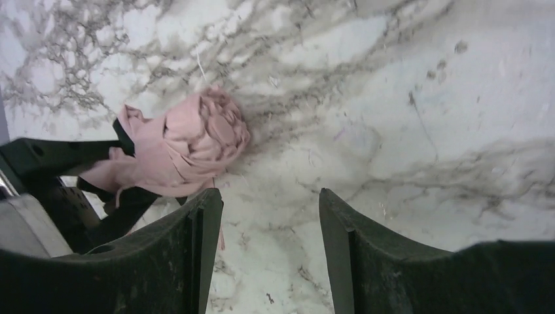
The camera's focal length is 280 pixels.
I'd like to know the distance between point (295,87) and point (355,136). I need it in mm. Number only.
57

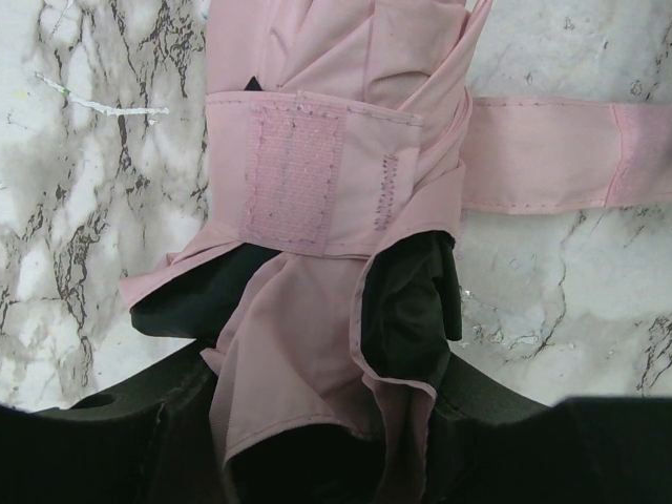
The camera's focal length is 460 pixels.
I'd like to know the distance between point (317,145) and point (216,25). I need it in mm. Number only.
36

